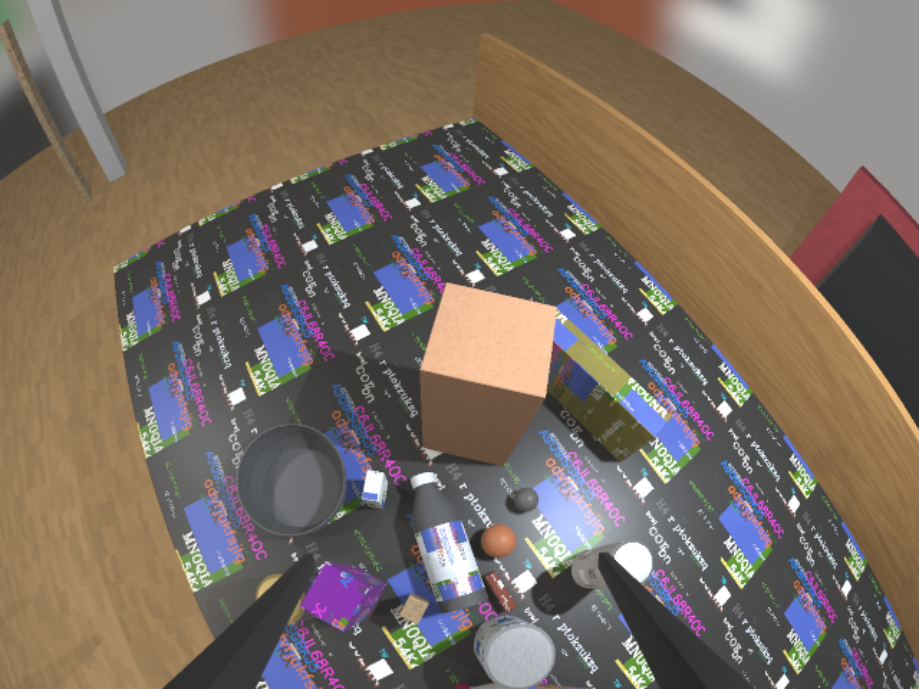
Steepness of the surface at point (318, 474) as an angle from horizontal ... 0°
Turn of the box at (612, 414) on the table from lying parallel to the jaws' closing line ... 48°
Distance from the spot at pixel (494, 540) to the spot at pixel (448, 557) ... 6 cm
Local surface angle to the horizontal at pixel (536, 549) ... 0°
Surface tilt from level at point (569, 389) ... 90°
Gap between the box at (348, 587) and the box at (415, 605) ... 3 cm
